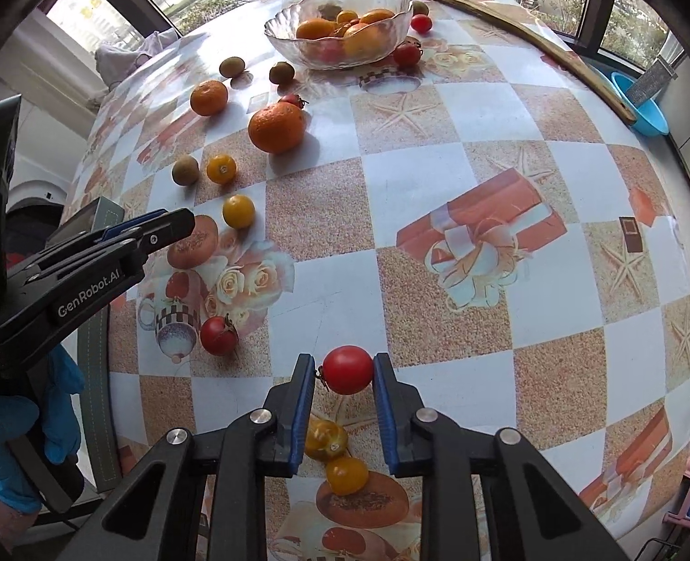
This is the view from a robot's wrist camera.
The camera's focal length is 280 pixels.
The spot at pixel 578,304 or the spot at pixel 525,474: which one is farther away from the camera? Answer: The spot at pixel 578,304.
In the actual world, the spot at pixel 525,474 is how far from the spot at pixel 173,231, in centimetres? Answer: About 19.6 centimetres.
Tell me how far into the scene the spot at pixel 267,267 sits, measured from the camera. Answer in centimetres. Answer: About 16.3 centimetres.
Check whether the distance from the camera to the spot at pixel 243,278 is below 30 centimetres. Answer yes or no. Answer: Yes.
Length of the straight line joining the spot at pixel 267,267 and the spot at pixel 455,500, in centimetres? Answer: About 15.0 centimetres.
Depth comparison between the spot at pixel 173,231 and the spot at pixel 455,500: which is farther? Answer: The spot at pixel 173,231.
What is the depth value of the spot at pixel 429,484, in centimetres? Answer: About 5.2 centimetres.
